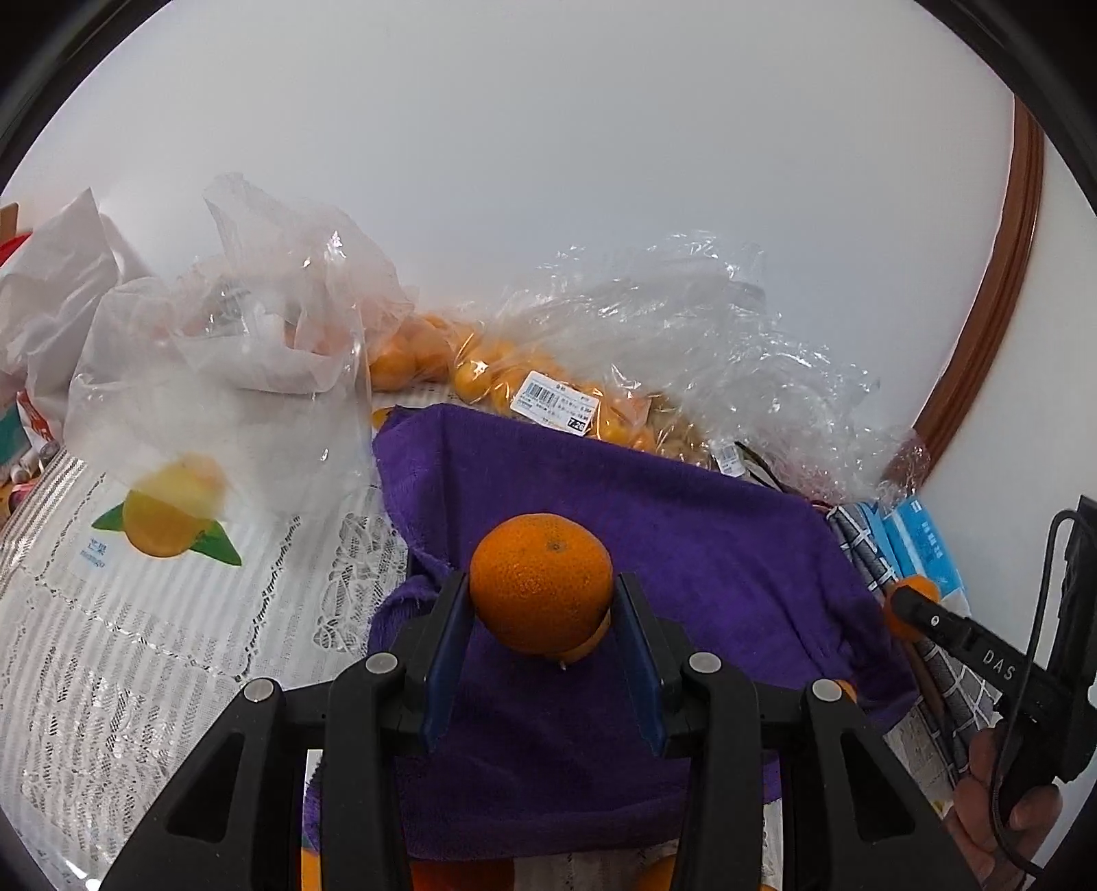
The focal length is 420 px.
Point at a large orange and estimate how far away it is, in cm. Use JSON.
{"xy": [539, 574], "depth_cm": 10.6}
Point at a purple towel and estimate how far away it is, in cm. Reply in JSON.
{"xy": [542, 762], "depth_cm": 13.0}
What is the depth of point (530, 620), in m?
0.10
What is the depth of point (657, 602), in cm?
21.6
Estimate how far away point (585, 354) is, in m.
0.34
